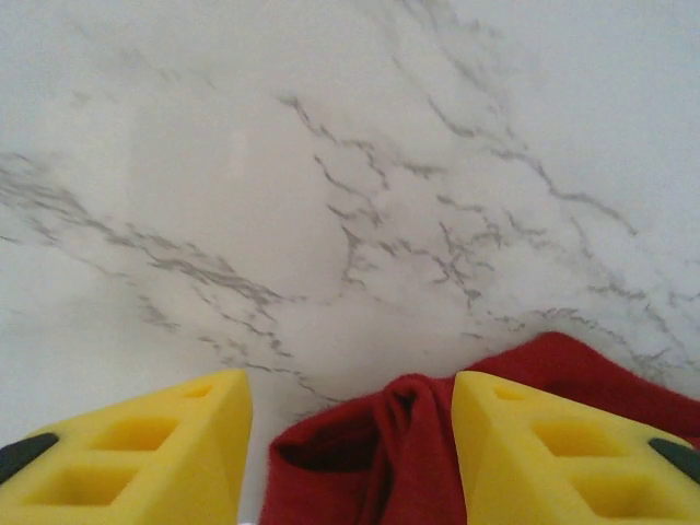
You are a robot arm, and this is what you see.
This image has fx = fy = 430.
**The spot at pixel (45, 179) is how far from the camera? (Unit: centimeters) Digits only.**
10.2

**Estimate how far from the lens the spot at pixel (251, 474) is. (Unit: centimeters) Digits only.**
12.1

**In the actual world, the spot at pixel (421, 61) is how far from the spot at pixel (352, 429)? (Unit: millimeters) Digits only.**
105

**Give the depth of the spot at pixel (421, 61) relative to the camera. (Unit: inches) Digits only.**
4.7

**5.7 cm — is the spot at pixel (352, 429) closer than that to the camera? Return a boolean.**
False

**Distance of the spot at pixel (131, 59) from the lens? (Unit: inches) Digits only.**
4.1

